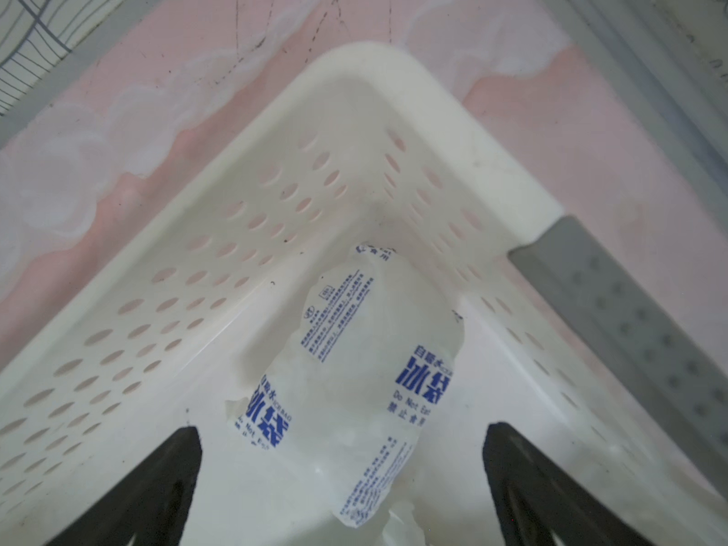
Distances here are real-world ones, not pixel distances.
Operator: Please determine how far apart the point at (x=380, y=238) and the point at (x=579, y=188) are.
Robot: About 9.1 centimetres
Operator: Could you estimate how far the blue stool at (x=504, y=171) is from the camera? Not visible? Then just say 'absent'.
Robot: absent
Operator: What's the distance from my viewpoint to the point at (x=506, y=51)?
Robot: About 15.1 centimetres
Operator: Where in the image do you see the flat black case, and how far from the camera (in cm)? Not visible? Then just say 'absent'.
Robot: absent
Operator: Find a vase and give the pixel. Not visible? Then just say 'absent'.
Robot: absent
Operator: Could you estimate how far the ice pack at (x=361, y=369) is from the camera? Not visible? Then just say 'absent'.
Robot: About 11.7 centimetres
